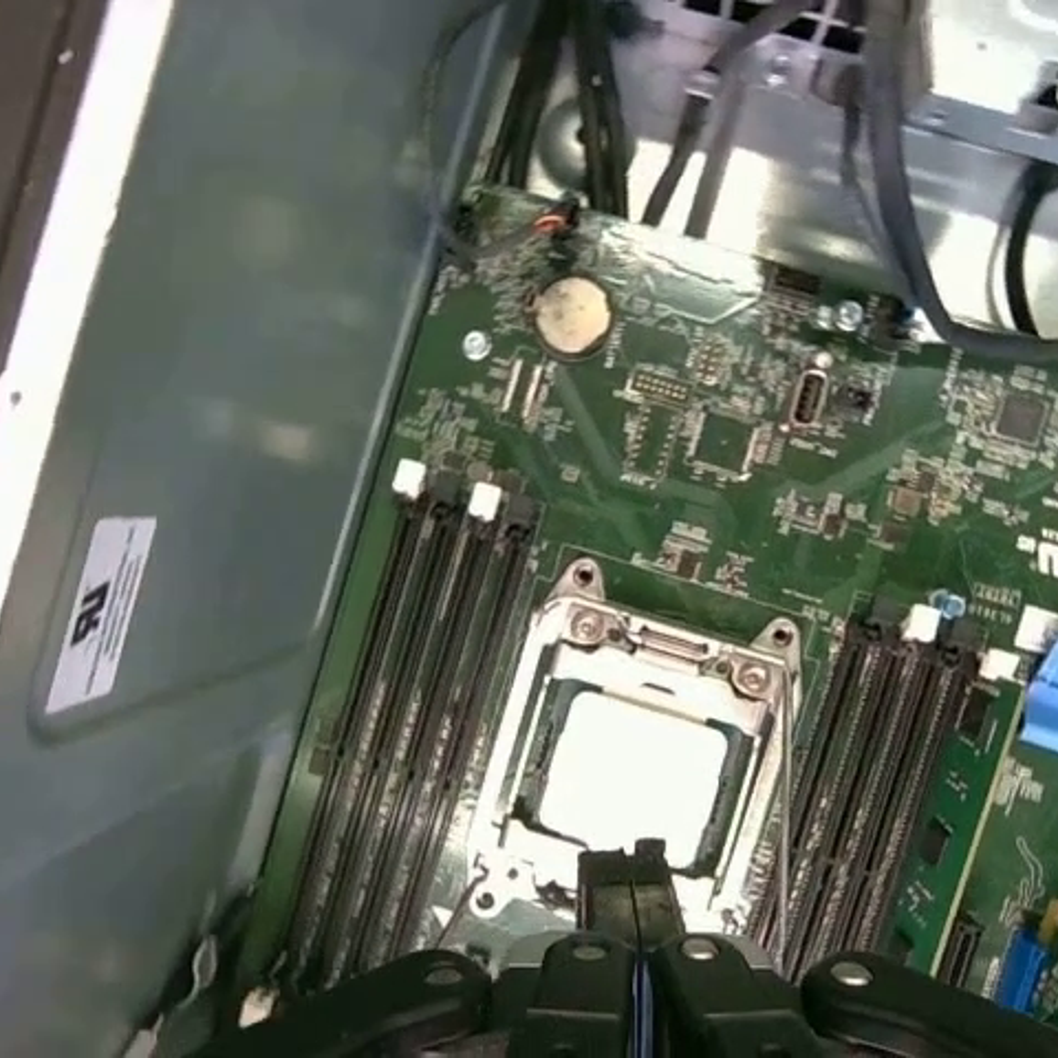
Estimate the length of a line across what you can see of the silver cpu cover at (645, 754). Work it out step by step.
Real span ~ 7.6 cm
Endpoints: (504, 717), (777, 789)
Span in the image = sqrt((777 - 504)**2 + (789 - 717)**2) = 282 px
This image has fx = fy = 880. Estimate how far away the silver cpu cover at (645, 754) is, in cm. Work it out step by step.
Distance = focal length * real span / span in the image = 880 * 7.6 / 282 = 23.7 cm
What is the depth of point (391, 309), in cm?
22.2
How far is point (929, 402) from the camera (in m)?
0.234
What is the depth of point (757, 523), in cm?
23.6
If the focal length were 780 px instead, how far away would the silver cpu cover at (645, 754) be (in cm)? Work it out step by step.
Distance = focal length * real span / span in the image = 780 * 7.6 / 282 = 21.0 cm
